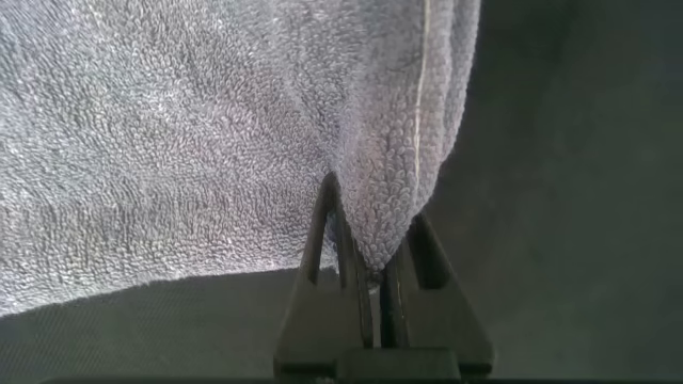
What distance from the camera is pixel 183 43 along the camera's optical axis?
12.3 cm

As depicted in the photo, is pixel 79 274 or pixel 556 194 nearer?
pixel 79 274

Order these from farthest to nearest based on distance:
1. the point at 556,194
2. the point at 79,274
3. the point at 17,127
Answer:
the point at 556,194
the point at 79,274
the point at 17,127

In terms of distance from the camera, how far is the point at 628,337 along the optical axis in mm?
221

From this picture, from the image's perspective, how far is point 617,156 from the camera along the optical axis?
168mm

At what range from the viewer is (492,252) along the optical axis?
178mm

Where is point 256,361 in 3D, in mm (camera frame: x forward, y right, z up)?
(183, -44, -88)

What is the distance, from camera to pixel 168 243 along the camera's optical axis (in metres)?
0.148

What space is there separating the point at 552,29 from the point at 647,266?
0.154 meters

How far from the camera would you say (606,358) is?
0.226 meters

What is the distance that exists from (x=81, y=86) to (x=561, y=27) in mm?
188

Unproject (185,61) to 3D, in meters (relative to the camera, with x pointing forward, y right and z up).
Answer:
(0.125, -0.056, 0.049)

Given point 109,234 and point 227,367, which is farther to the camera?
point 227,367

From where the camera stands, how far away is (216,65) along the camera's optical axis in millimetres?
127

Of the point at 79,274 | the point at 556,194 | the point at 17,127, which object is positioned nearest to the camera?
the point at 17,127

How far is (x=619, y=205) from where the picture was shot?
0.589ft

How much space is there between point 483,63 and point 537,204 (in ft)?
0.250

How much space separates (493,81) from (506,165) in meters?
0.040

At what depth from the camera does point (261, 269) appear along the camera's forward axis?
159 millimetres

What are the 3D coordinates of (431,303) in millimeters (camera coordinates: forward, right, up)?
(81, 22, -25)

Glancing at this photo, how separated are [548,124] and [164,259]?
7.13 inches

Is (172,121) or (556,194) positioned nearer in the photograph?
(172,121)

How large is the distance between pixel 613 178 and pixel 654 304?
10.3 cm
